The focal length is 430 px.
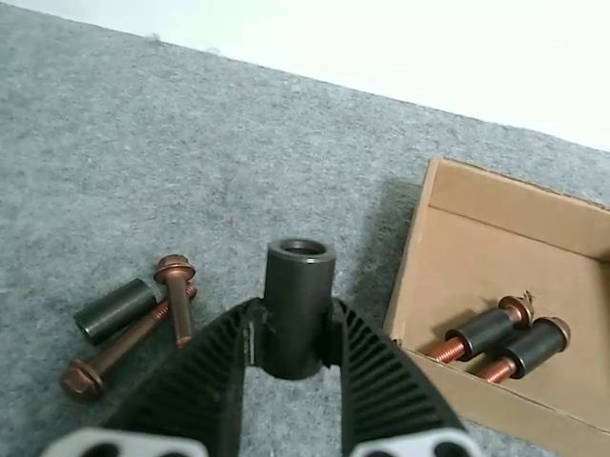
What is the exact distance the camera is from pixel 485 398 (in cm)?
18.8

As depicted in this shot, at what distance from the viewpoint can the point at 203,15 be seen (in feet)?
1.372

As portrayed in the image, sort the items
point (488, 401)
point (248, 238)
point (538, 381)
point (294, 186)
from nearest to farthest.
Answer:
1. point (488, 401)
2. point (538, 381)
3. point (248, 238)
4. point (294, 186)

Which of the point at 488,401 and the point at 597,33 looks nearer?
the point at 488,401

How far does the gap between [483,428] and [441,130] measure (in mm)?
273

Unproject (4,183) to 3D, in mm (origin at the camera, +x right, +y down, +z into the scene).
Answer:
(-194, -28, 267)

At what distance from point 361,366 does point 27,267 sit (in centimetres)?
20.9

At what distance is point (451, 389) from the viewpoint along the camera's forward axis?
0.193 meters

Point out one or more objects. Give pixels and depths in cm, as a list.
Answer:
- black sleeve (297, 300): 11.7 cm

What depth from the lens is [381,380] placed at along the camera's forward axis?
9.3 cm

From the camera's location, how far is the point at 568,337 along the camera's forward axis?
0.230 metres

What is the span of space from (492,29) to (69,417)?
41.4 cm

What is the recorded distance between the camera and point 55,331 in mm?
205

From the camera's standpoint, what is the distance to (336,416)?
0.650 feet

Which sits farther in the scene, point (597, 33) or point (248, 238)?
point (597, 33)

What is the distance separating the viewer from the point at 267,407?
0.196m

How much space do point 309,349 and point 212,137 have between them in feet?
0.830

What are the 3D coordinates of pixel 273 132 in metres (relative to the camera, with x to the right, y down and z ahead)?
(-0.036, -0.079, 0.355)
